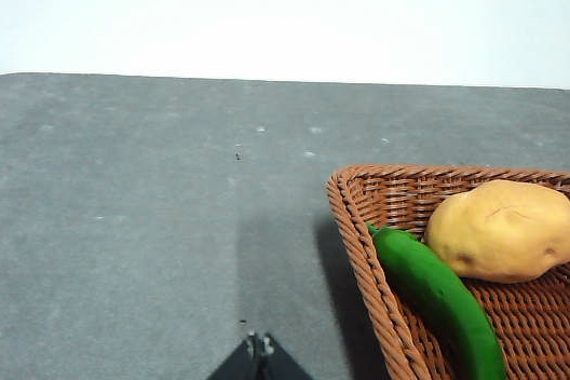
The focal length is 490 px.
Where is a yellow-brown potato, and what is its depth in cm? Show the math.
Location: (504, 231)
Opposite edges: (502, 180), (502, 282)
Size in pixels = 282 - 180 = 102 px
Physical size: about 6.5 cm
Distance from the camera = focal length * physical size / size in pixels = 490 * 6.5 / 102 = 31.2 cm
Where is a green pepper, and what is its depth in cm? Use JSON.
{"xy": [422, 280], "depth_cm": 28.5}
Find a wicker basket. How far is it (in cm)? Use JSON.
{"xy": [543, 317], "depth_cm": 30.1}
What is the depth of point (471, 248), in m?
0.300
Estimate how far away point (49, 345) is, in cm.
27.8
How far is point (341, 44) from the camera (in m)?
0.718
